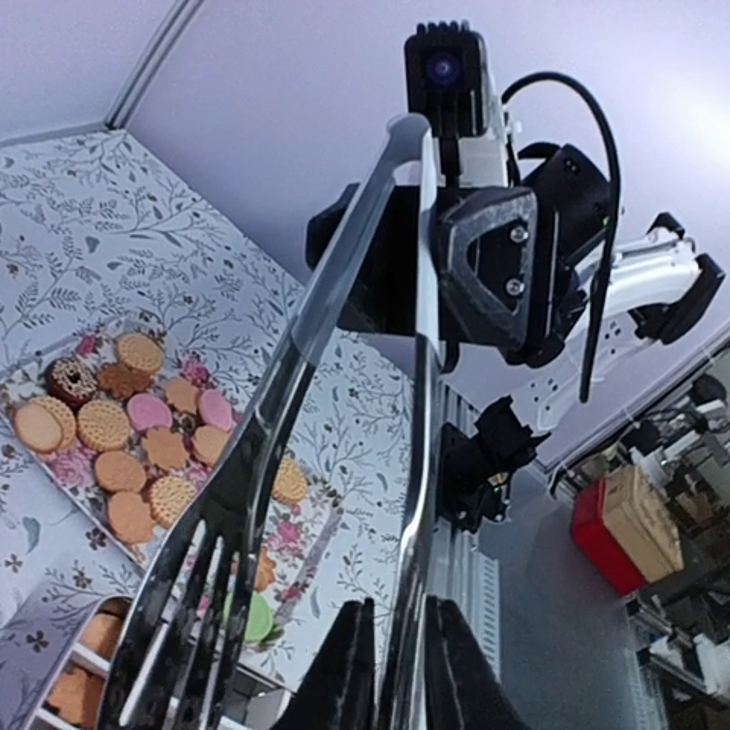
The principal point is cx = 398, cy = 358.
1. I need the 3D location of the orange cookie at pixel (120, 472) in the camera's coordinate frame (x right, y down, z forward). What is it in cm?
(-21.6, 8.9, 35.7)
